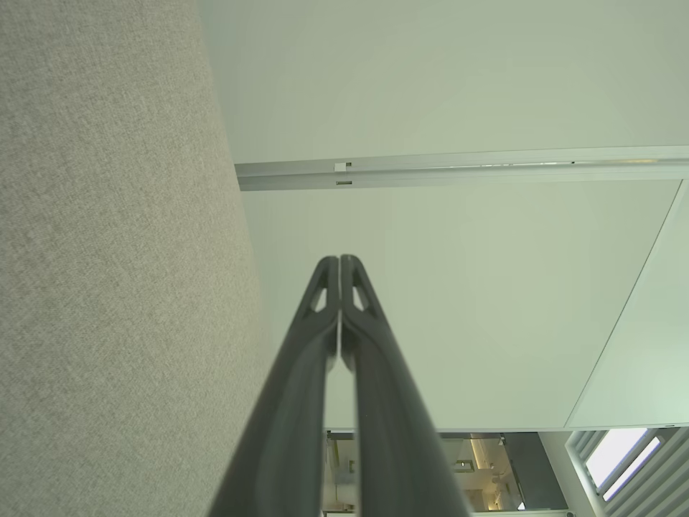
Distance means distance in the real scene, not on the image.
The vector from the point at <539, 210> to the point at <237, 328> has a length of 28.3in.
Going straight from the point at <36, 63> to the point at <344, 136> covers 23.8in.
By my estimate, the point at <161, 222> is 9.6in from the camera.
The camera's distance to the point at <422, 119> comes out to 27.2in.
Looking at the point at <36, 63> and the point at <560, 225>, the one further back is the point at <560, 225>.
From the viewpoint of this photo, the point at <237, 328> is 15.4in away.
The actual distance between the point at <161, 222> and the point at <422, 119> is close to 23.2in.
